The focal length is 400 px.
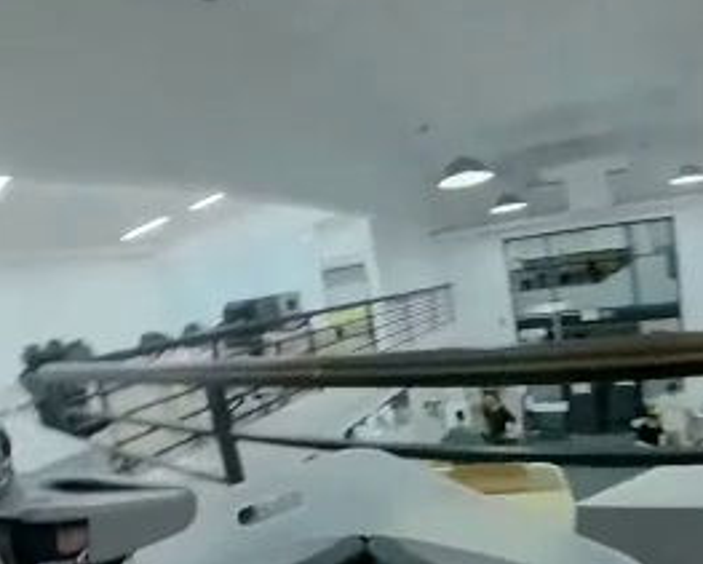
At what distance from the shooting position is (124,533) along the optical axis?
171 millimetres

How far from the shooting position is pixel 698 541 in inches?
15.14

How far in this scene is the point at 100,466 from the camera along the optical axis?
1306mm

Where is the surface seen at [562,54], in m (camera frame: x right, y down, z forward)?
(1.967, -2.220, 3.350)

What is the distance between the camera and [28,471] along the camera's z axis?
3.510 feet

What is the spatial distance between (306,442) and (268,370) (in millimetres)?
207

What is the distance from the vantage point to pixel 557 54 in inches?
132.45

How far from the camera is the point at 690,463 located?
55.5 centimetres

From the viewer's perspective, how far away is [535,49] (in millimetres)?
3310

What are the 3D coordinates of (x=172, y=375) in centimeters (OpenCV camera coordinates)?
(-58.2, 29.3, 122.8)

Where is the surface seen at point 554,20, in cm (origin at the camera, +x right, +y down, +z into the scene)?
(168.4, -228.6, 293.8)

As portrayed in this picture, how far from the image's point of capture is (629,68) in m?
3.388

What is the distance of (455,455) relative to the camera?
2.527 feet
